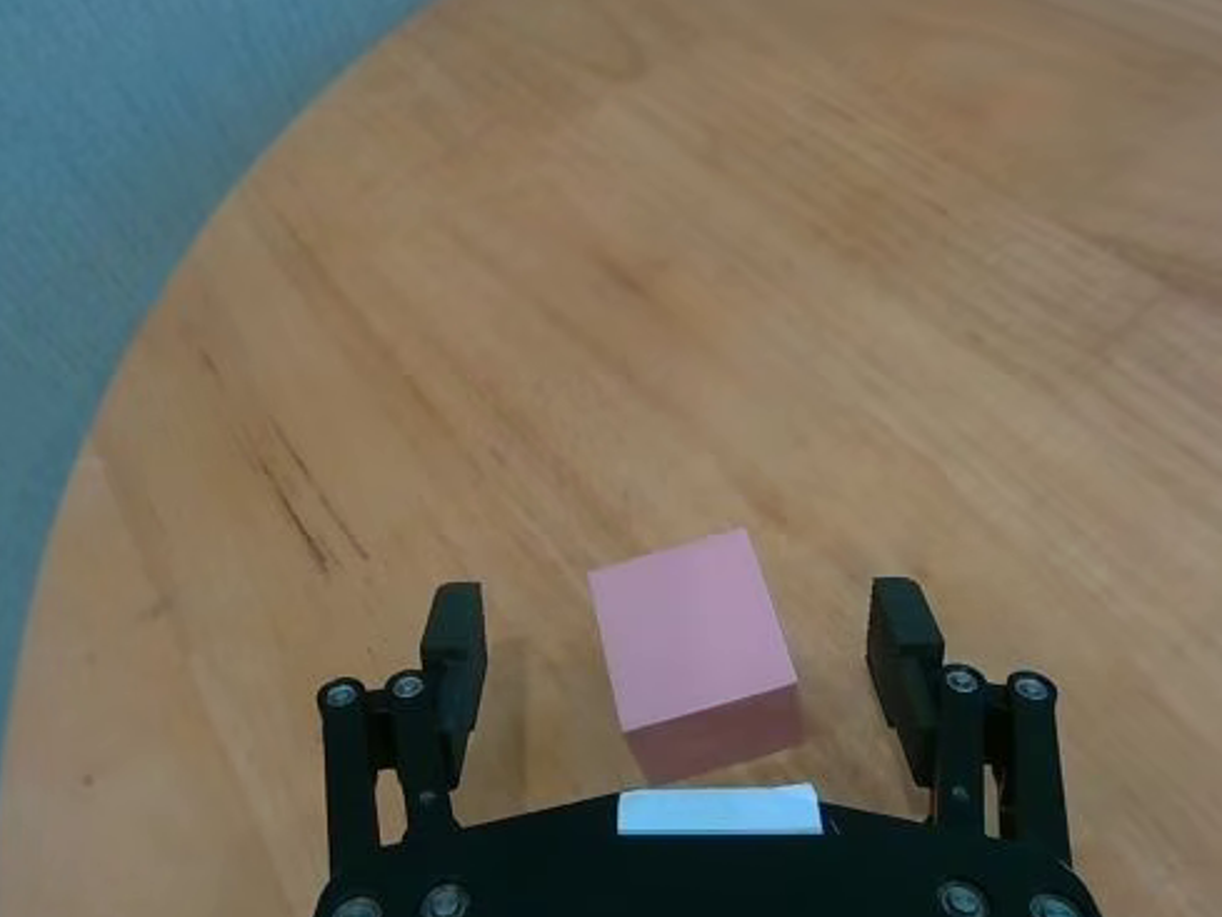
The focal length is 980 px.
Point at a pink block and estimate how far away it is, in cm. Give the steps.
Pixel: (695, 653)
Endpoints: (663, 553), (727, 763)
Span in pixels = sqrt((727 - 663)^2 + (763 - 553)^2) = 220 px
Actual span: about 4.0 cm
Distance = focal length * actual span / span in pixels = 980 * 4.0 / 220 = 17.8 cm
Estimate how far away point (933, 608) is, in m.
0.192
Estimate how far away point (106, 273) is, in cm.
44.7
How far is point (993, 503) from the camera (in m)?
0.204
